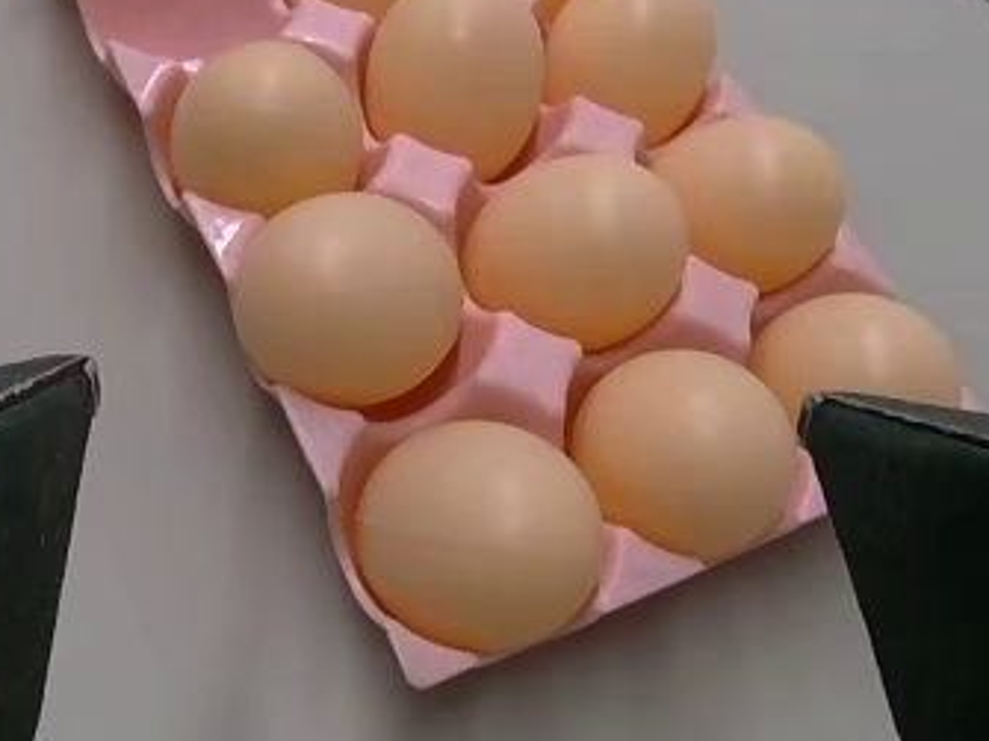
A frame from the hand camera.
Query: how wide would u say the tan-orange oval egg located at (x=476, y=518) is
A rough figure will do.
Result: 4 centimeters
